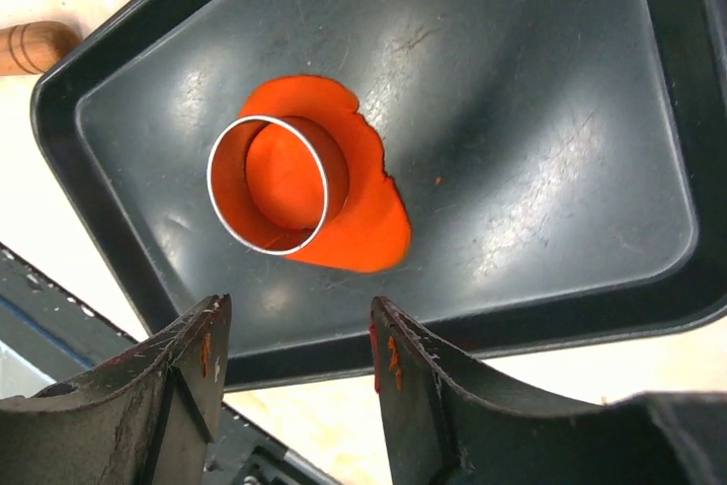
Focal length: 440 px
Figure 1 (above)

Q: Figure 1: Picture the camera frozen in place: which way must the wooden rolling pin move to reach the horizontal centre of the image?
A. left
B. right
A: B
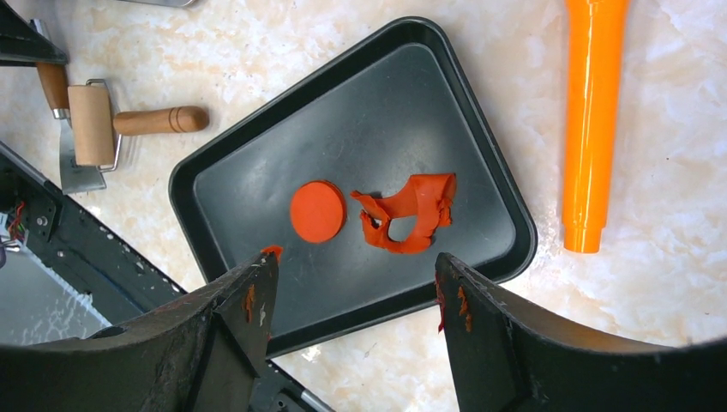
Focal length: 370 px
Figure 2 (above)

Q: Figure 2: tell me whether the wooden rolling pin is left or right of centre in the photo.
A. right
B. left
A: B
